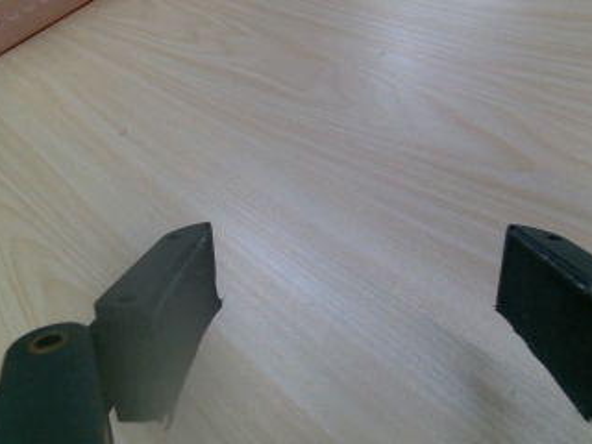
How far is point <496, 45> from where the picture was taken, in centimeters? around 21.4 centimeters
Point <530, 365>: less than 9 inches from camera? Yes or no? yes
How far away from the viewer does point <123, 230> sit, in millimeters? around 200 millimeters
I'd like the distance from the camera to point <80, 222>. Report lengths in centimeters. around 21.1 centimeters
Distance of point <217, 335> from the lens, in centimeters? around 15.5 centimeters
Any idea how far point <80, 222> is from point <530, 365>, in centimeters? around 20.8 centimeters
